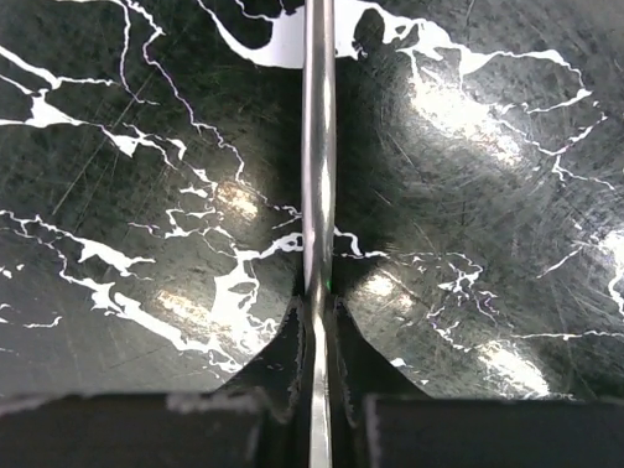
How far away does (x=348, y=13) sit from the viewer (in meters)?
0.111

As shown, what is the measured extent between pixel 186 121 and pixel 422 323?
0.303 feet

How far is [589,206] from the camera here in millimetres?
131

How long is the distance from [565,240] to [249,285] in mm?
93

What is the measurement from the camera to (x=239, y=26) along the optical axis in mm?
113

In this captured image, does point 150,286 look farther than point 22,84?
Yes

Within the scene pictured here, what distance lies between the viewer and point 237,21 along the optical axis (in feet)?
0.369

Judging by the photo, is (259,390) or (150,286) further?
(150,286)

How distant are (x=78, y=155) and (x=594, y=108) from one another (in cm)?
13.3

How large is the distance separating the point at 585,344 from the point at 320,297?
0.090 meters

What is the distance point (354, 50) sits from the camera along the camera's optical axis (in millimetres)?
114

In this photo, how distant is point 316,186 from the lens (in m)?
0.130

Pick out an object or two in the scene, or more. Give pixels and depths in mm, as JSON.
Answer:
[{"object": "thin silver utensil", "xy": [320, 129], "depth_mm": 122}]

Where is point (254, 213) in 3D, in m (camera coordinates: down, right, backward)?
(-0.006, -0.016, -0.136)

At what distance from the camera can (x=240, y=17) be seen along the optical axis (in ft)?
0.368

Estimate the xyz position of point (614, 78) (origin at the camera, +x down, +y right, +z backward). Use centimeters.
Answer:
(-3.8, 7.3, -11.5)

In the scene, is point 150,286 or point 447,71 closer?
point 447,71

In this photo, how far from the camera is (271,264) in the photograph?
0.472 ft
